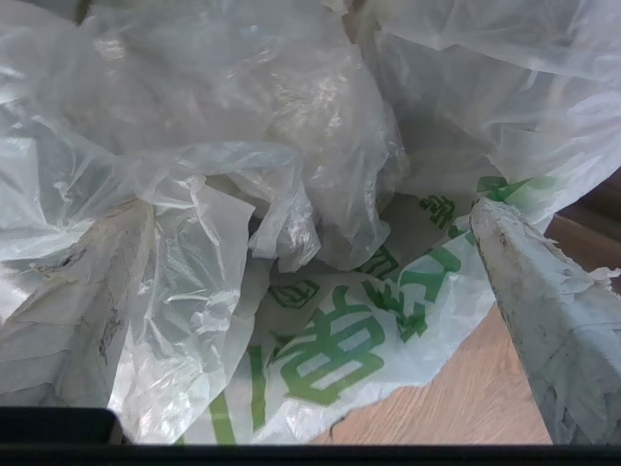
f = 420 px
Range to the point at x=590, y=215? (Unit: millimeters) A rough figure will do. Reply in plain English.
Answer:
Around 383 millimeters.
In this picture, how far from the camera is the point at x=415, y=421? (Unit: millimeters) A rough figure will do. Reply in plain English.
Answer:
681 millimeters.
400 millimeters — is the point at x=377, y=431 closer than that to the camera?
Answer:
nope
